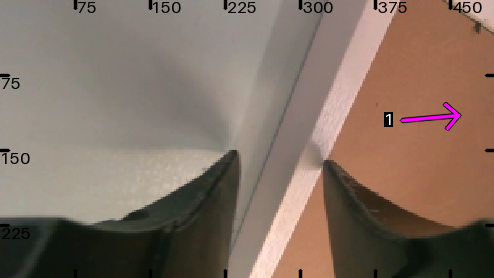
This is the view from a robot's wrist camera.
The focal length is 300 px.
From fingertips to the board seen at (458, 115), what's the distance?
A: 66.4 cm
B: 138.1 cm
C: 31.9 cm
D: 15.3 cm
D: 15.3 cm
